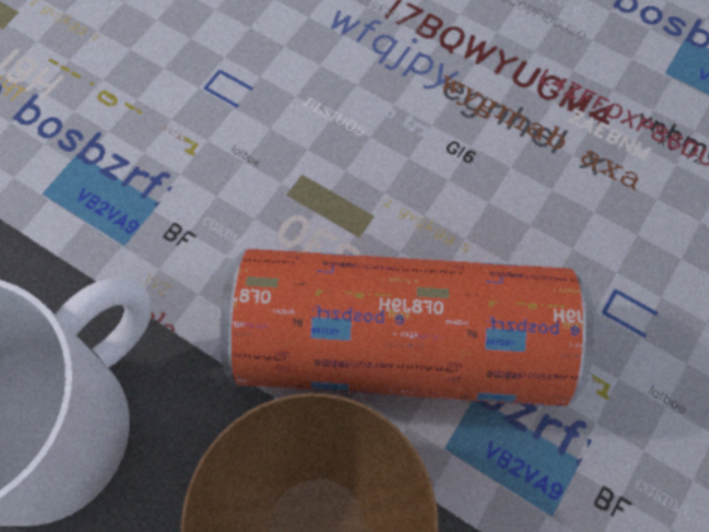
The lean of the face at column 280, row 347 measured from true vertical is 50 degrees.
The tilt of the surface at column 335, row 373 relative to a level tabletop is 63 degrees.
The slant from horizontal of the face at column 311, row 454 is 45 degrees.
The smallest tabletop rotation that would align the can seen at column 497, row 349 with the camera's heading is 84 degrees.
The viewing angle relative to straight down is 22 degrees.
